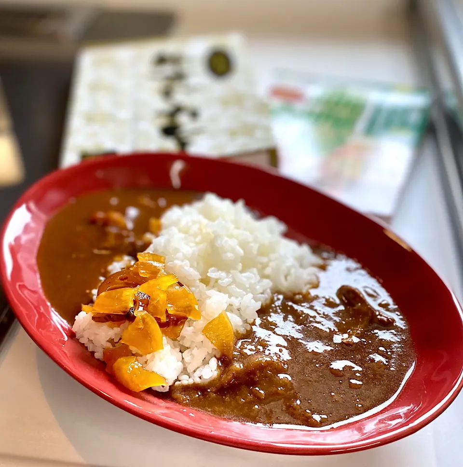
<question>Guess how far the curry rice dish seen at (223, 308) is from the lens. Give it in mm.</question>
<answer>roughly 386 mm</answer>
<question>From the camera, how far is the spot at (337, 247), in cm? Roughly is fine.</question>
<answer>roughly 46 cm</answer>
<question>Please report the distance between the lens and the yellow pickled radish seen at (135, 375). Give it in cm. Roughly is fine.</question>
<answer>roughly 36 cm</answer>
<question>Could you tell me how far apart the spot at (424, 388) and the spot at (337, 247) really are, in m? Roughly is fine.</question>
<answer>roughly 0.12 m</answer>
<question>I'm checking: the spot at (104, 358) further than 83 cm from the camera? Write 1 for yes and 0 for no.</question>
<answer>0</answer>
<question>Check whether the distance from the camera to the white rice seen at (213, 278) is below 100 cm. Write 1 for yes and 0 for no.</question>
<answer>1</answer>
